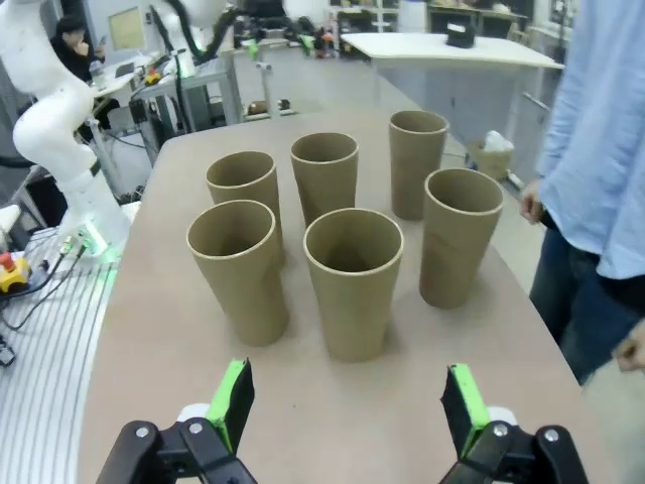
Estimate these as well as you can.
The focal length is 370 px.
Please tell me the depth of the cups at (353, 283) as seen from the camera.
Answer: 28.5 cm.
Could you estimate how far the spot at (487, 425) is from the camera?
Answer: The camera is 8.7 cm from the spot at (487, 425).
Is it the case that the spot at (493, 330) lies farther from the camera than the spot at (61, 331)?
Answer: no
